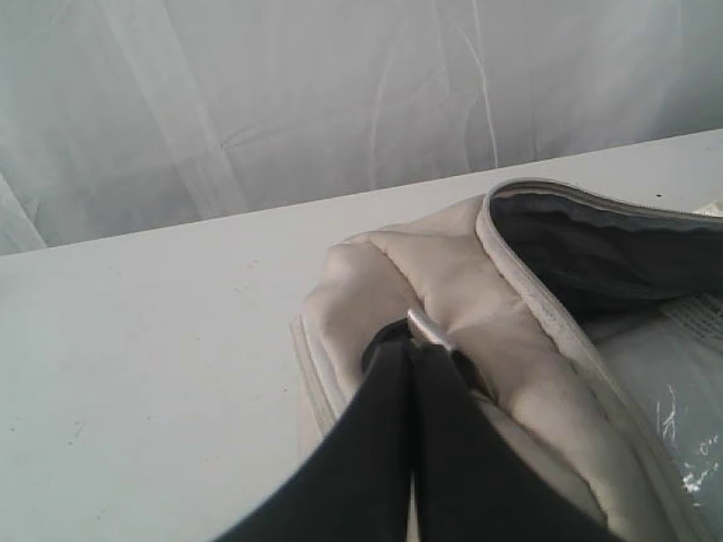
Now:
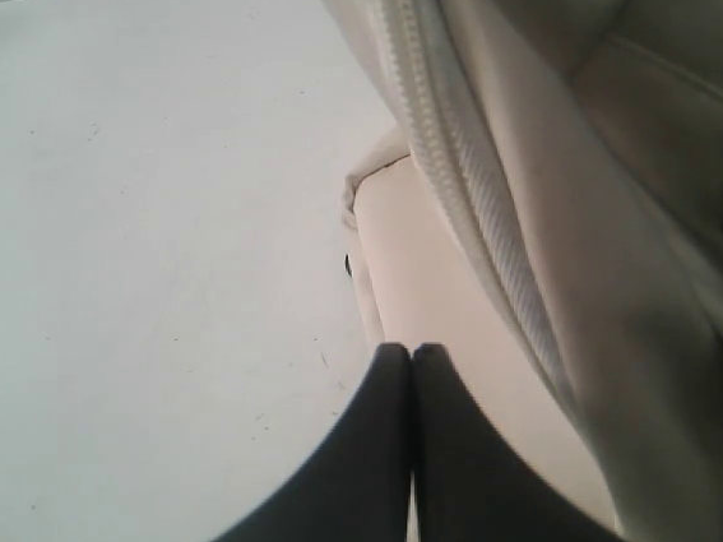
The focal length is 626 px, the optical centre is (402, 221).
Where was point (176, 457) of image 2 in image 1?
out of view
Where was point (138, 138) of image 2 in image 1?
[122, 444]
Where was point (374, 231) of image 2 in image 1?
out of view
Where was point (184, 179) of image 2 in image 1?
[166, 504]
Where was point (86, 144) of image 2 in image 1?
[69, 451]
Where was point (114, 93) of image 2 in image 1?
[101, 382]
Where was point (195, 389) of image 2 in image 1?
out of view
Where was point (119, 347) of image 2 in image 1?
out of view
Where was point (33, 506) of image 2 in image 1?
out of view
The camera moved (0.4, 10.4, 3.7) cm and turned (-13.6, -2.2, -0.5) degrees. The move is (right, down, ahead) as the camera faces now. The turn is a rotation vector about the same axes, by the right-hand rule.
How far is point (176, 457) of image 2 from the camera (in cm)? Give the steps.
Same point in image 1: out of view, so can't triangulate
Depth by eye ≈ 25.3 cm
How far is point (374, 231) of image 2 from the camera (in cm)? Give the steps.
Same point in image 1: out of view, so can't triangulate
Depth by eye ≈ 30.5 cm
